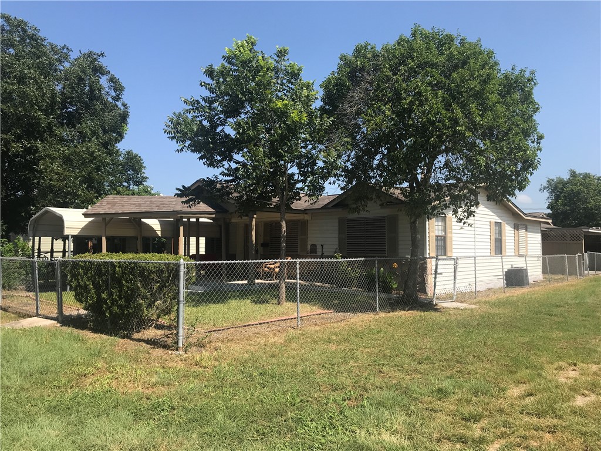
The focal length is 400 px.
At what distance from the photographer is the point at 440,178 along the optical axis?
10.3 metres

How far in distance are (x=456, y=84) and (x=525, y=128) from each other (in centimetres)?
232

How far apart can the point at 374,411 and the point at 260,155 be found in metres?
6.19

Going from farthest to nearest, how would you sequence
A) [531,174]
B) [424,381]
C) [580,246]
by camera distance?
[580,246]
[531,174]
[424,381]

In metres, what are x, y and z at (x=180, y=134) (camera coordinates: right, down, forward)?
(-2.90, -2.19, 9.74)

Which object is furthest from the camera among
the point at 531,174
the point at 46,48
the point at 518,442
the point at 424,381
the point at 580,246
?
the point at 580,246

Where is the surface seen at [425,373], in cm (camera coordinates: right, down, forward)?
(156, 185, 504)

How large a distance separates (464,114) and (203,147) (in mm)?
6016

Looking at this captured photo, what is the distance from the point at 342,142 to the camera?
1005 cm

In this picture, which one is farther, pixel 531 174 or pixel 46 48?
pixel 46 48

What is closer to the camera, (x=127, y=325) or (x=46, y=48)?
(x=127, y=325)

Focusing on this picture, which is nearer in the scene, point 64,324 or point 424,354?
point 424,354

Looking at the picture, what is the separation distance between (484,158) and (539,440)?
21.3 feet

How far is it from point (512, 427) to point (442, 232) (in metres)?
10.2

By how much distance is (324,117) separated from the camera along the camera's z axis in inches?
396

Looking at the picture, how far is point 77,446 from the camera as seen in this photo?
3162 mm

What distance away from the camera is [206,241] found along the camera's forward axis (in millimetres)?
19969

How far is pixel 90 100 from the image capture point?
2095 centimetres

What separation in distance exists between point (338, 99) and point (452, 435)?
9059 millimetres

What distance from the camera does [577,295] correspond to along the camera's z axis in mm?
12609

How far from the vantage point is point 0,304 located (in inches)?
377

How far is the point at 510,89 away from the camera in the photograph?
10273 mm

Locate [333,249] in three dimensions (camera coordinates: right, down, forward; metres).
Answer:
(1.22, 0.90, 14.85)
